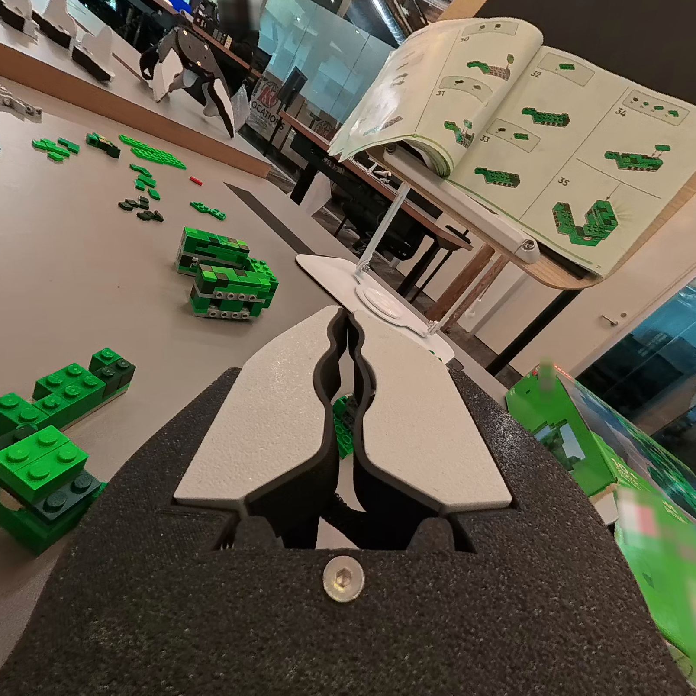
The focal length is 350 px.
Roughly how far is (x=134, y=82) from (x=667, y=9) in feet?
2.292

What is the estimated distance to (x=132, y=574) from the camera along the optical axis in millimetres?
54

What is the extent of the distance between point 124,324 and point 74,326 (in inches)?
0.93

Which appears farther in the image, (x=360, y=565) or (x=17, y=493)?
(x=17, y=493)

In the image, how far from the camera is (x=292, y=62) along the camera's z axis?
4.530 meters

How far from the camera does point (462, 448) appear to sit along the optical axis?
7.4cm

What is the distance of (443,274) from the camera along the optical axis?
12.455 ft

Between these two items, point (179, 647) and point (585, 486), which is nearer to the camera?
point (179, 647)

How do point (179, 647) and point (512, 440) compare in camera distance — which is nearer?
point (179, 647)

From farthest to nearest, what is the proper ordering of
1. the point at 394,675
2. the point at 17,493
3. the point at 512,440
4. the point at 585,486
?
the point at 585,486 > the point at 17,493 > the point at 512,440 > the point at 394,675

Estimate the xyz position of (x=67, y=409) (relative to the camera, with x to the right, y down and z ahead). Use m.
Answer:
(-0.106, 0.023, 0.132)

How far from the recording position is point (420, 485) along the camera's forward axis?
2.63 inches

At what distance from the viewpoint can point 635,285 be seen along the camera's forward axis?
9.863ft

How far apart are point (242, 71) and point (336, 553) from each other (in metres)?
3.630

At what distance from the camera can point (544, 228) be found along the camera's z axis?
0.348 metres

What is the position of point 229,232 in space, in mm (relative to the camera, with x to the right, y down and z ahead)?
(-131, -130, 384)

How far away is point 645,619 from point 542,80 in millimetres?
473

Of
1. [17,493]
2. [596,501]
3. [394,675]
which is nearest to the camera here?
[394,675]

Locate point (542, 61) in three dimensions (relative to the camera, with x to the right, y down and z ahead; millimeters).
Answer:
(207, -305, 360)

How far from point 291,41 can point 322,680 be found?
6088 millimetres

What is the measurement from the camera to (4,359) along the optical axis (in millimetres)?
148

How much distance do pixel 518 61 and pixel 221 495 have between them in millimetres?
472

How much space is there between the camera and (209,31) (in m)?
2.490
